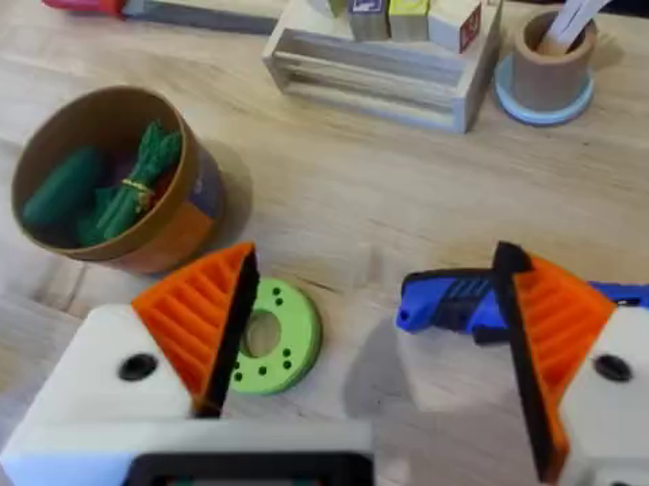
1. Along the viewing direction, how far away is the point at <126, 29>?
Around 22.3 in.
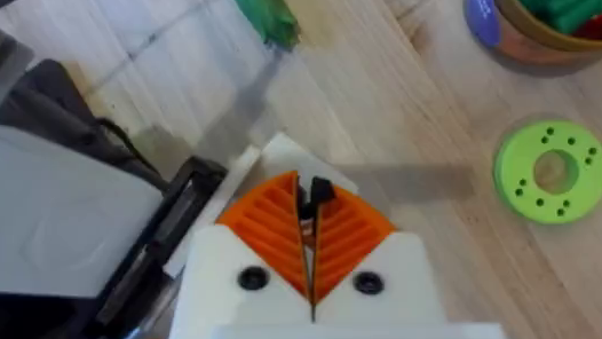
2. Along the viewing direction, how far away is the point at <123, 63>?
Around 15.8 in.
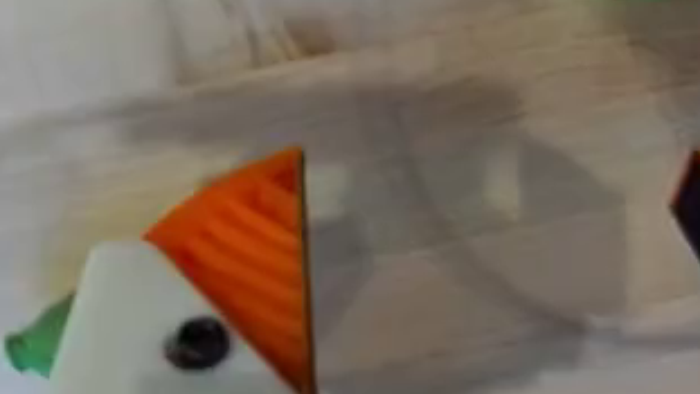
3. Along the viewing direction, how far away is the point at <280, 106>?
Around 14.0 in.
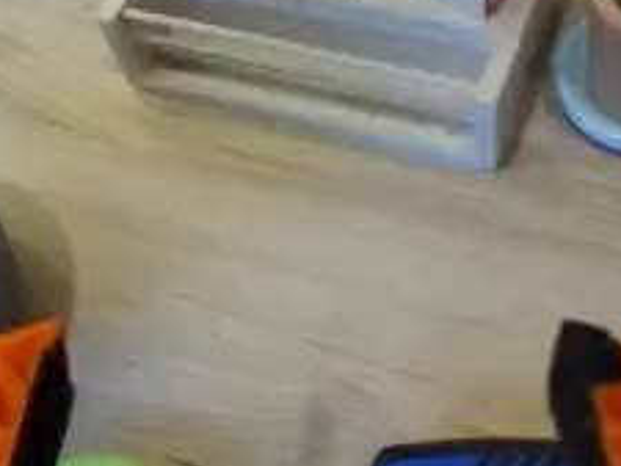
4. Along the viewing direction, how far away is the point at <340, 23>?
Around 17.6 in.
